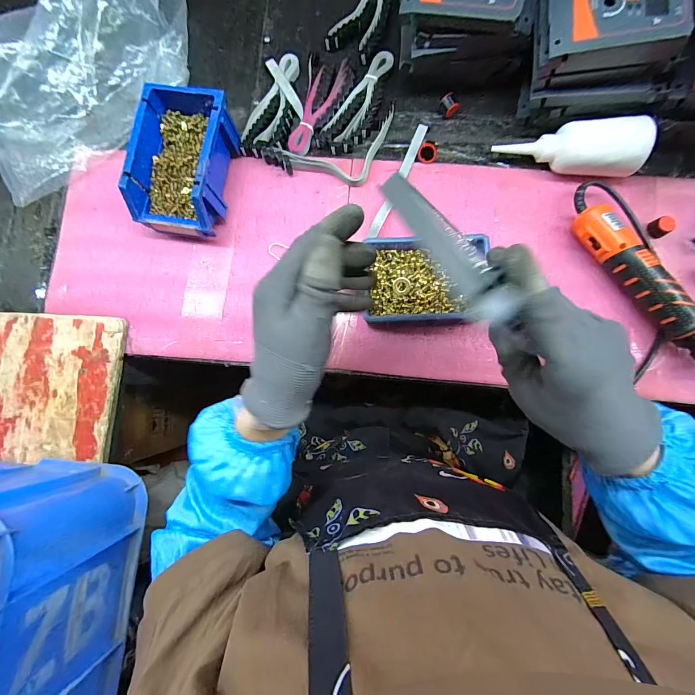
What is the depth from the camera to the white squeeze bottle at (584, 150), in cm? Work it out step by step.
Edges: (490, 150), (656, 139)
Real size parallel to the image plane: about 20.5 cm
Size in the image = sqrt((656 - 490)^2 + (150 - 139)^2) = 166 px
Focal length: about 340 px
Depth = focal length * real size / size in the image = 340 * 20.5 / 166 = 42.0 cm
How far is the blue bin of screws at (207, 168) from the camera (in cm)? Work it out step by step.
Edges: (179, 87), (179, 235)
Real size parallel to the image plane: about 18.5 cm
Size in the image = 235 - 87 = 148 px
Depth = focal length * real size / size in the image = 340 * 18.5 / 148 = 42.5 cm
